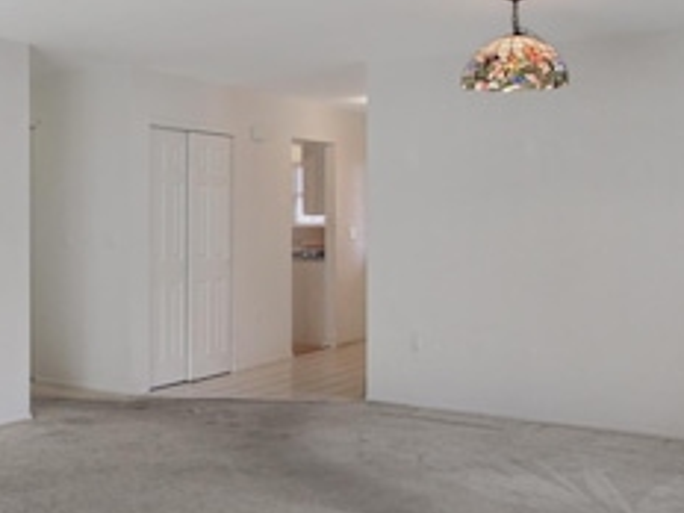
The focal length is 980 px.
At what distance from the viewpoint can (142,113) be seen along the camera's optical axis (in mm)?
7076

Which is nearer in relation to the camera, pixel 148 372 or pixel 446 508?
pixel 446 508

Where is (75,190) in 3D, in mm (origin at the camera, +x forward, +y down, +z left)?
(7361, -514, 2071)

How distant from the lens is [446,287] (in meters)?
6.74

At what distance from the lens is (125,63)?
272 inches

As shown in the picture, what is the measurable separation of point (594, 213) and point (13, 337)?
3.67 m

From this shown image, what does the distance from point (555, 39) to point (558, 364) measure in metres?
2.01

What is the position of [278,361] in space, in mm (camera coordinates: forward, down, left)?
(8724, 940, 591)

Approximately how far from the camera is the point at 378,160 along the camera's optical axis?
697 centimetres

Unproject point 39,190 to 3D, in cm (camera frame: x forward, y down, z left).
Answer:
(755, -53, 241)

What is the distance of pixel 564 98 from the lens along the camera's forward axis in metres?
6.34

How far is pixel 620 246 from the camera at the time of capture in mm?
6178

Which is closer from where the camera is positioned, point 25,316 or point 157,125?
point 25,316

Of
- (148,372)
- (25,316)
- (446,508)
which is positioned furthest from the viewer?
(148,372)

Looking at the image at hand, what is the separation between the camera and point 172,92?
290 inches

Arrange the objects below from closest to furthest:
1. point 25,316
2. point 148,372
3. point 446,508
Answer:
1. point 446,508
2. point 25,316
3. point 148,372

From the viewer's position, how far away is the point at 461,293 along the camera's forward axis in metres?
6.68

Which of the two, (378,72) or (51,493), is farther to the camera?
(378,72)

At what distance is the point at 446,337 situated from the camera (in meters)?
6.74

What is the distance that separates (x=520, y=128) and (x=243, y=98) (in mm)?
2649

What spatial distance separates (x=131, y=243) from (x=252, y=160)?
166 cm

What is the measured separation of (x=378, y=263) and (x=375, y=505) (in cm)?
277

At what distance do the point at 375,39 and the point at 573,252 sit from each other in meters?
1.79
